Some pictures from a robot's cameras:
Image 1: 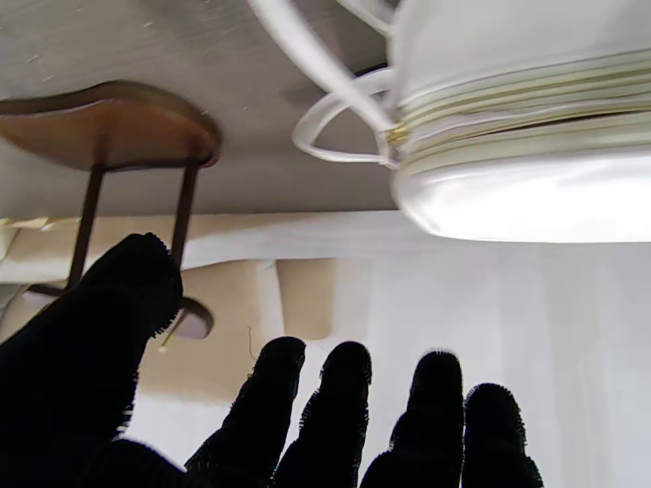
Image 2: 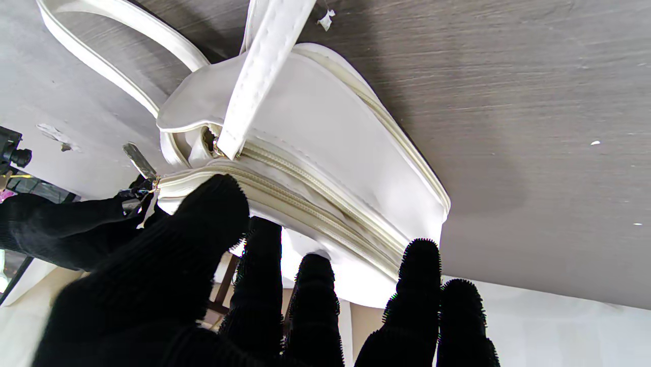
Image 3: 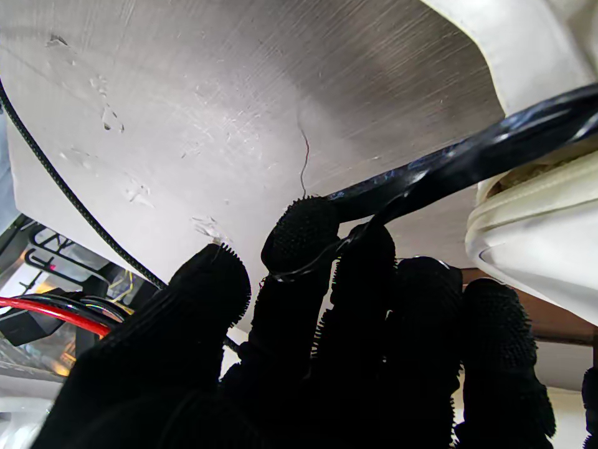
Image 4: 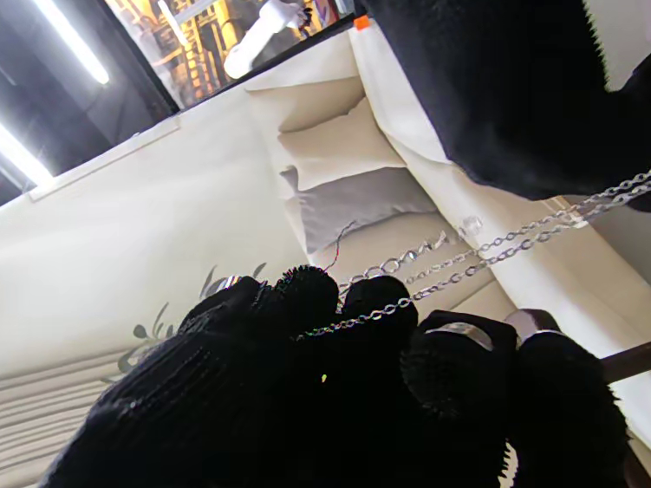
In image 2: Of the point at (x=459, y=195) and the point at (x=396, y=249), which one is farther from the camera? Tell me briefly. My answer is the point at (x=459, y=195).
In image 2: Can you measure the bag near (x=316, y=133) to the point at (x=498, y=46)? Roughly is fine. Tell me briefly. It's about 96 mm.
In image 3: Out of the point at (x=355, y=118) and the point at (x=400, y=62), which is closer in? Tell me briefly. It's the point at (x=400, y=62).
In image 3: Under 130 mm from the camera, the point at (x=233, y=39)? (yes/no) No.
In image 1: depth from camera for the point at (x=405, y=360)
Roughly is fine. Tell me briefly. Roughly 431 mm from the viewpoint.
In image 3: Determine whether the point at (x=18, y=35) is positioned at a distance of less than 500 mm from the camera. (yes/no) Yes.
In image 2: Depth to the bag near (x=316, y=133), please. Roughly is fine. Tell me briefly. The depth is 144 mm.
